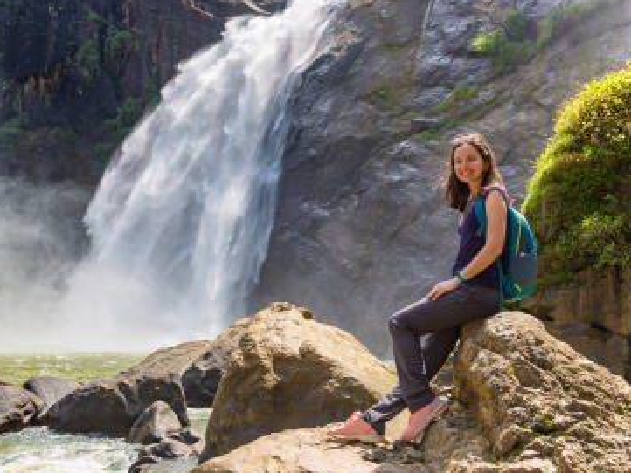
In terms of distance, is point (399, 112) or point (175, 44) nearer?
point (399, 112)

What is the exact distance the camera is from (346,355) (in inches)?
217

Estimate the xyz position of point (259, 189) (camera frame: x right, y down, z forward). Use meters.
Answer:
(-2.00, -1.69, 22.18)

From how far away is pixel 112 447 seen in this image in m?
8.57

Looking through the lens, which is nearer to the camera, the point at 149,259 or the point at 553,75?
the point at 553,75

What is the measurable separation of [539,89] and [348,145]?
19.7ft

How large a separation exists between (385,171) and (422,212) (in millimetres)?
1892

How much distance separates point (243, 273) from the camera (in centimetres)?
2136

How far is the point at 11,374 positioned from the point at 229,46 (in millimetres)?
20611

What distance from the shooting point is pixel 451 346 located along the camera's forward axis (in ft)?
12.6

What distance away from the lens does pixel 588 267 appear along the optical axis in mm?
6440

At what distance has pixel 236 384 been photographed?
5.55 m

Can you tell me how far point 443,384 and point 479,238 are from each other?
1.20m

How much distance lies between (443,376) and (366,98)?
56.1 feet

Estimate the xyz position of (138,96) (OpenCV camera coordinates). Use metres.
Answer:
(-9.72, -7.70, 33.87)

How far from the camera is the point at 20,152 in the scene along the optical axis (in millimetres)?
33835

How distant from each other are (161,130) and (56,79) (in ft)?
36.9

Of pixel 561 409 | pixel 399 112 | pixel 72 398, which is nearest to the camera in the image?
pixel 561 409

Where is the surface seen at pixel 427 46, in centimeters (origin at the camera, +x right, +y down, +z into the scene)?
(370, -632, 2053)

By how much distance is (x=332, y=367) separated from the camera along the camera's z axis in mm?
5189

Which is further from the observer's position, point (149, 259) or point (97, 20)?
point (97, 20)

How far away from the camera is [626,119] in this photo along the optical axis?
20.7ft

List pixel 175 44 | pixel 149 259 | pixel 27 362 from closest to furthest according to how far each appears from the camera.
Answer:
pixel 27 362, pixel 149 259, pixel 175 44
